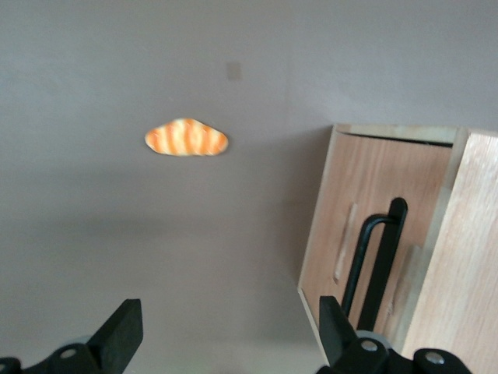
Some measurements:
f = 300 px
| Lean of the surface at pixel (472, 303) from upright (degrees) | 88 |
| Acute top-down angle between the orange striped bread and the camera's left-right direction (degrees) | 1 |
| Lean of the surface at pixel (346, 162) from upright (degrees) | 0 |
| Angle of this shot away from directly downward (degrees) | 13 |
